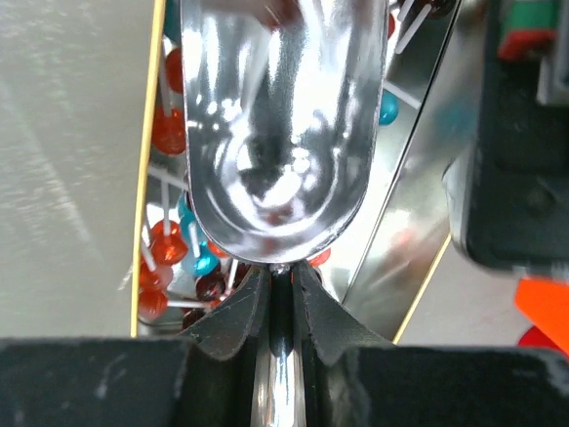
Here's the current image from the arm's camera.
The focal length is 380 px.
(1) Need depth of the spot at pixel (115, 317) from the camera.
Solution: 185 mm
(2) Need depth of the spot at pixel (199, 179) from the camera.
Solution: 111 mm
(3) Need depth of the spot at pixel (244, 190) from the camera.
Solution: 112 mm
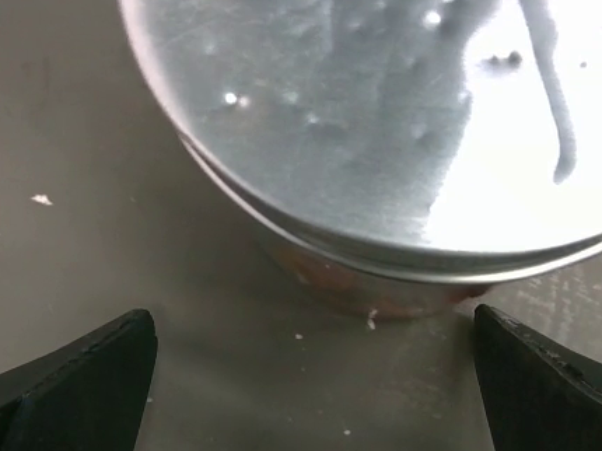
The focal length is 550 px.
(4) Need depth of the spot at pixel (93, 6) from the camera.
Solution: 182 mm
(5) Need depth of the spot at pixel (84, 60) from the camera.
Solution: 178 mm
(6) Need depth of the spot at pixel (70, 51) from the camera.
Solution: 179 mm
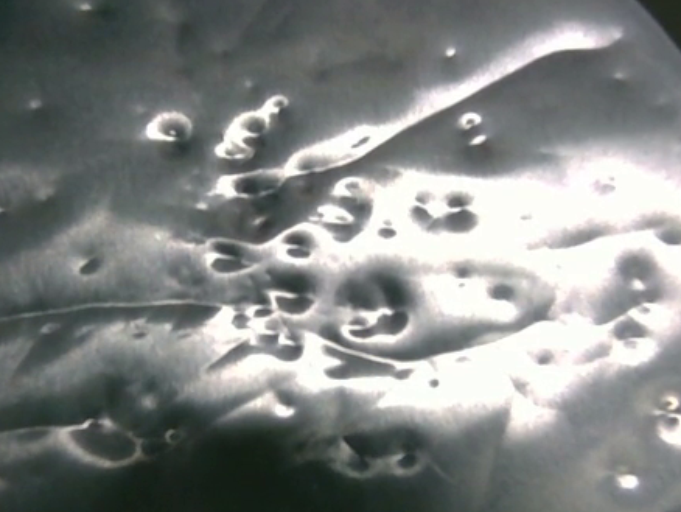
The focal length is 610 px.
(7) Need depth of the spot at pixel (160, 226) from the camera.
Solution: 60 mm
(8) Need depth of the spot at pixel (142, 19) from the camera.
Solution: 66 mm
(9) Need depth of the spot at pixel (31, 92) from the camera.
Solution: 64 mm
